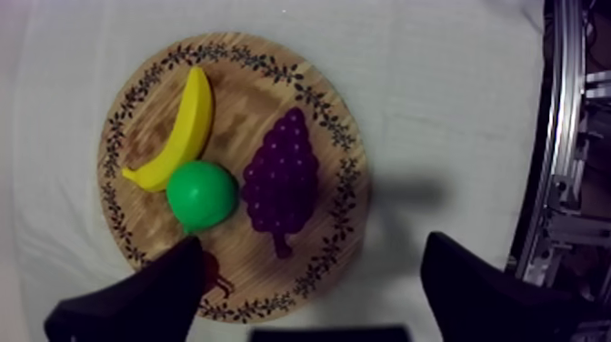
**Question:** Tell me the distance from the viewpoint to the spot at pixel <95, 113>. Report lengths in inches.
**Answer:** 15.5 inches

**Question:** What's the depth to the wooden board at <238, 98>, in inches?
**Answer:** 14.0 inches

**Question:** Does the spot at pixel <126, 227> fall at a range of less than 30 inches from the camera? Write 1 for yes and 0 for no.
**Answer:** 1

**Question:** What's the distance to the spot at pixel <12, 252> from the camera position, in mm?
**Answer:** 463 millimeters

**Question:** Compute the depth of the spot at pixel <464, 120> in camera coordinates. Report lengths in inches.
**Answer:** 12.8 inches

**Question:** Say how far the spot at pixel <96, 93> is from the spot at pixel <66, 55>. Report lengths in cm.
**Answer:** 9.1 centimeters

